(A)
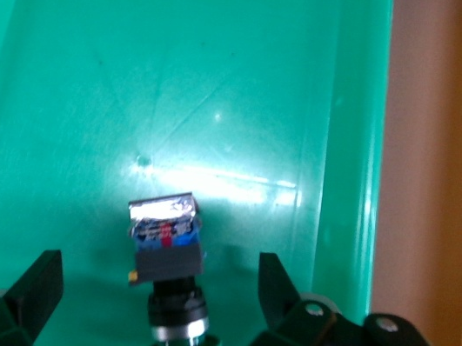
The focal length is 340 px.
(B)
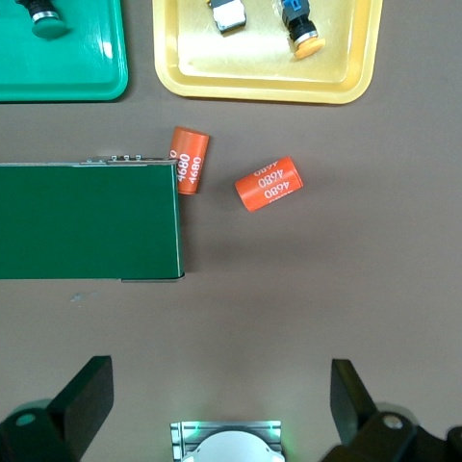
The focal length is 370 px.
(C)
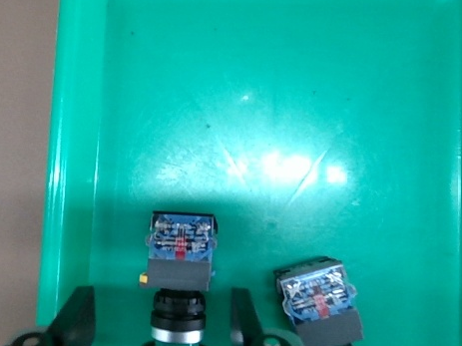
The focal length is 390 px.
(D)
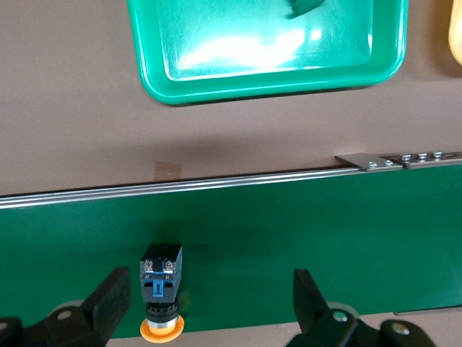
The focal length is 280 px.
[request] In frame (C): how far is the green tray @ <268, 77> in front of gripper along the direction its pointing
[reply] About 7.8 cm, forward only.
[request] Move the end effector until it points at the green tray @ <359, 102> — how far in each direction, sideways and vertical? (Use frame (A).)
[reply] 10.8 cm to the right and 7.7 cm up to line up with the green tray @ <359, 102>.
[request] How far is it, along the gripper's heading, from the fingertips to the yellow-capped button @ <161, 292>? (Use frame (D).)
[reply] Around 5.6 cm to go.
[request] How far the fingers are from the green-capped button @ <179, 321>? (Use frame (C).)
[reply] Something like 3.4 cm.
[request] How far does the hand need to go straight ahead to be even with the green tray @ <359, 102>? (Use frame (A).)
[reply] About 3.1 cm along the axis.
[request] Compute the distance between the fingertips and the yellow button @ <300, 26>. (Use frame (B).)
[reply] 40.6 cm from the fingertips.
